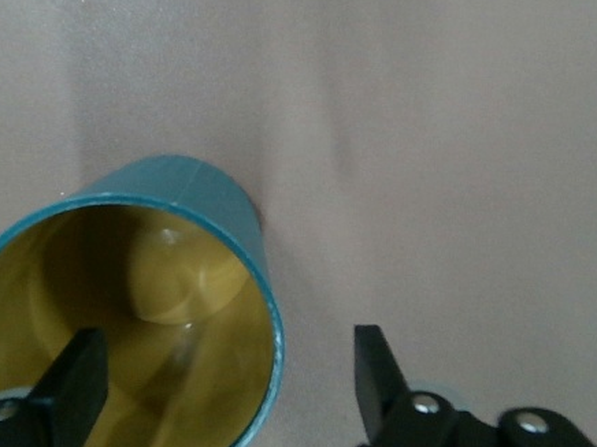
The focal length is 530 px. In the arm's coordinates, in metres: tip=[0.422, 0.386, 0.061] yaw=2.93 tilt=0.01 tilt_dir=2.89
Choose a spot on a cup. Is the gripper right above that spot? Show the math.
Cup: at (149, 257)
Going straight down, the gripper lands at: (236, 277)
Offset right in the picture ≈ -0.036 m
Offset up in the picture ≈ 0.010 m
Picture right, in the arm's axes = (cos(yaw), sin(yaw)) = (cos(2.93), sin(2.93)) = (-0.978, 0.210)
Picture up, in the arm's axes = (-sin(yaw), cos(yaw)) = (-0.210, -0.978)
Move = offset right · picture right + offset up · picture up = -0.036 · (-0.978, 0.210) + 0.010 · (-0.210, -0.978) = (0.033, -0.017) m
New position = tip + move = (0.422, 0.386) + (0.033, -0.017) = (0.455, 0.369) m
Length of the move = √(0.033² + (-0.017)²) = 0.037 m
Lined up (within 0.02 m)? 0.037 ≥ 0.02, so no
